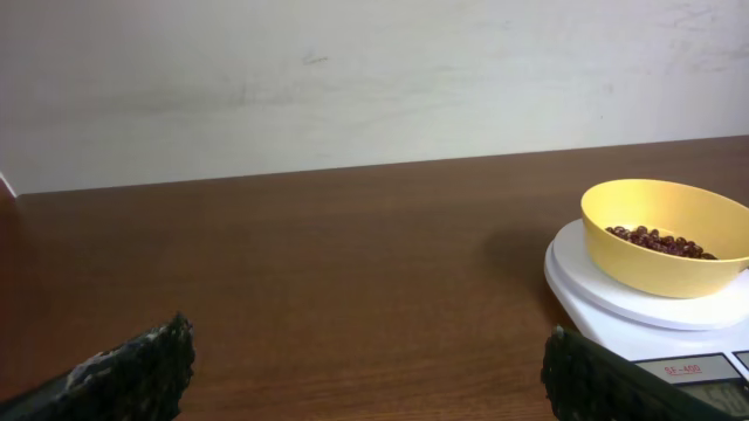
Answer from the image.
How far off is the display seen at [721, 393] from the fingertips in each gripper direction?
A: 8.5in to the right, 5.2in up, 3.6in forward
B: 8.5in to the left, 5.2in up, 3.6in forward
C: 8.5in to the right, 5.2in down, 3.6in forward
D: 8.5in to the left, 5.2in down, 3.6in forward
C
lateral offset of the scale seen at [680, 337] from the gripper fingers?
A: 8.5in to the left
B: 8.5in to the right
B
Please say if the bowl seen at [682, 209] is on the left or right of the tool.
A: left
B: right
B
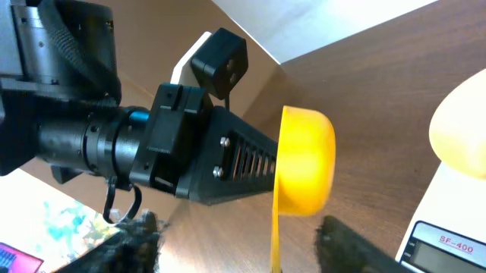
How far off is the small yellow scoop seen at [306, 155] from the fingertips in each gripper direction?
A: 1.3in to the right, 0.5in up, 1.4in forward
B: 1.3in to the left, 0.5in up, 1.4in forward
A
